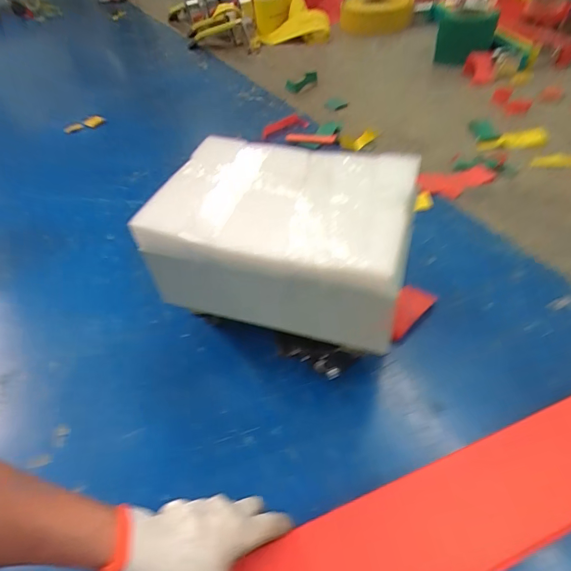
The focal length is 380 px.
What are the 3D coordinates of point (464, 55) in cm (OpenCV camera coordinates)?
(61.3, -78.6, 130.5)

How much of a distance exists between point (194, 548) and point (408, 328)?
0.393m

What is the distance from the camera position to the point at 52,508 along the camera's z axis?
31.1cm

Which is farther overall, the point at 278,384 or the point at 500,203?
the point at 500,203

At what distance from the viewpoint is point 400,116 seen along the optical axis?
4.302 ft

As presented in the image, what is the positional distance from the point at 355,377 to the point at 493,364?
7.79 inches

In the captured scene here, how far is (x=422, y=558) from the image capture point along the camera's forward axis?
0.366m

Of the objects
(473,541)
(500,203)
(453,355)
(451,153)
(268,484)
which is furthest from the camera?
(451,153)

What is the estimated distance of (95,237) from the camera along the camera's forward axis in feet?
2.744

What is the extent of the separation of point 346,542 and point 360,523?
0.023 metres

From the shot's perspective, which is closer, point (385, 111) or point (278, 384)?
point (278, 384)

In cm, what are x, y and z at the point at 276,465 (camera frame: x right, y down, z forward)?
(-1.1, 21.9, 46.3)

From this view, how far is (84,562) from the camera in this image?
0.995 ft

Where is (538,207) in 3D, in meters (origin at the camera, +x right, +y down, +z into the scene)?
(0.497, -0.152, 0.749)

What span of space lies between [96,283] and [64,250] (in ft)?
0.504

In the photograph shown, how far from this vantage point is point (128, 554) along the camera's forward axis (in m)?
0.307

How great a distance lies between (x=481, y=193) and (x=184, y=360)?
26.85 inches

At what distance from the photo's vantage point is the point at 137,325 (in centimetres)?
64.8

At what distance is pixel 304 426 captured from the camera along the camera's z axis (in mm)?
495

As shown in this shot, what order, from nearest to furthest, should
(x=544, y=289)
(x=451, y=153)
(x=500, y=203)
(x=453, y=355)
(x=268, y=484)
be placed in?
1. (x=268, y=484)
2. (x=453, y=355)
3. (x=544, y=289)
4. (x=500, y=203)
5. (x=451, y=153)

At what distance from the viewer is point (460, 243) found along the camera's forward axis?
0.703 m

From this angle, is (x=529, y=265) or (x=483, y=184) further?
(x=483, y=184)

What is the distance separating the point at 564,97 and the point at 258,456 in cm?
125.4
